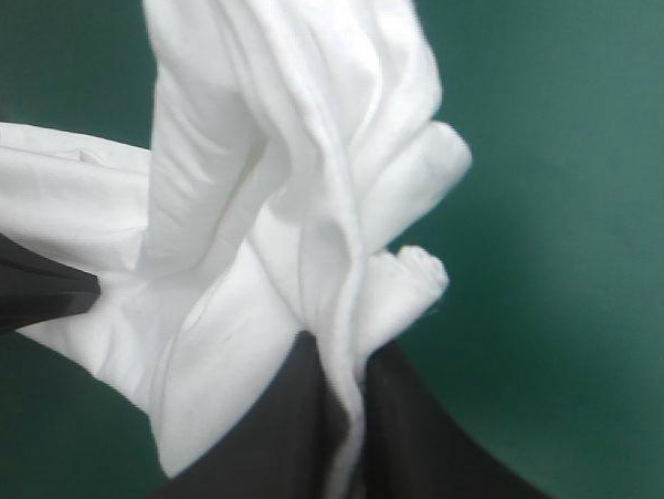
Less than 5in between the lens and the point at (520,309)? No.
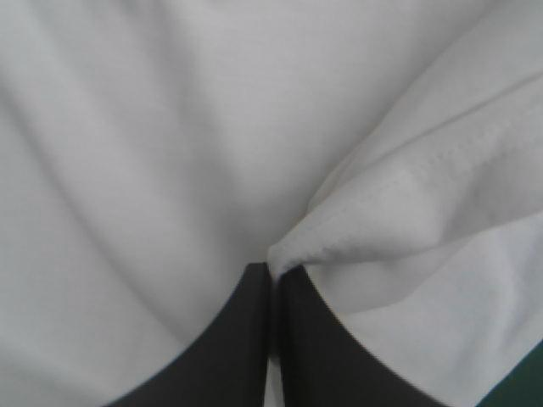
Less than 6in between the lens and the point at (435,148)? Yes.
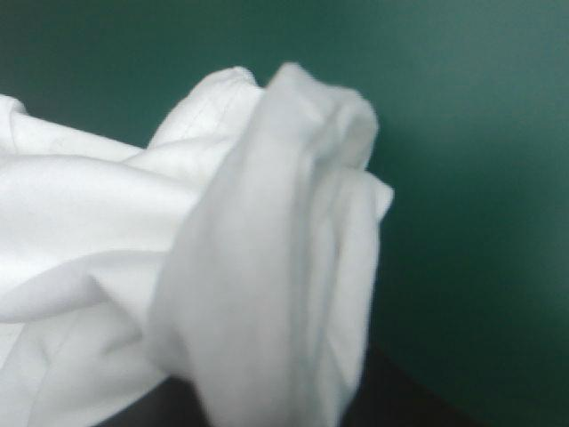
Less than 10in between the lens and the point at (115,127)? Yes.
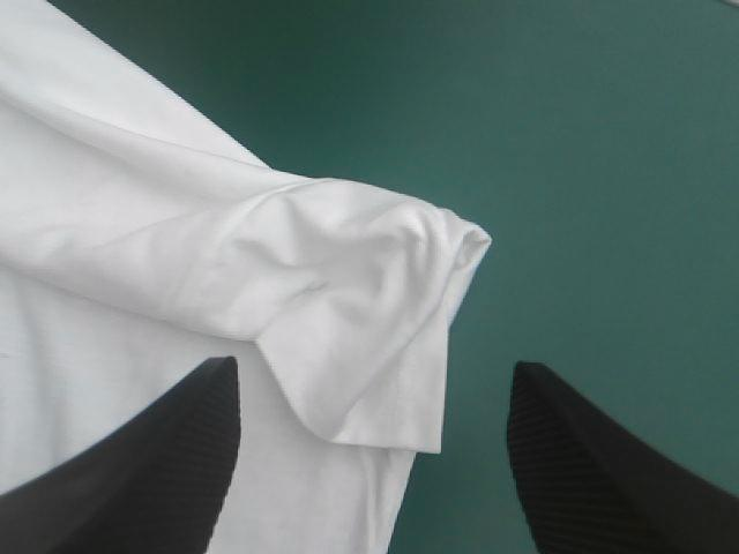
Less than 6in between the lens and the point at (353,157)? No.
